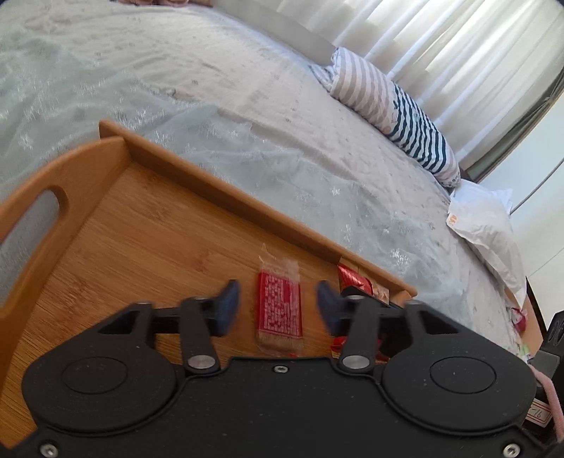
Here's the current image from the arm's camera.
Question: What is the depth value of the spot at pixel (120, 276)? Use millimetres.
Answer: 131 millimetres from the camera.

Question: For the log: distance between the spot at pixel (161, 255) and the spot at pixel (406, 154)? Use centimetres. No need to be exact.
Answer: Roughly 114 centimetres in a straight line.

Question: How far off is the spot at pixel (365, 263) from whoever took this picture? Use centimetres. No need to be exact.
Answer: Roughly 26 centimetres from the viewpoint.

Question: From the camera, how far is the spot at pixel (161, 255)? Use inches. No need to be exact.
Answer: Maybe 6 inches.

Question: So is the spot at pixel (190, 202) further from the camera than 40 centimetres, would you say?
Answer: no

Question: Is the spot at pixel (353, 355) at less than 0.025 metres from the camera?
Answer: no

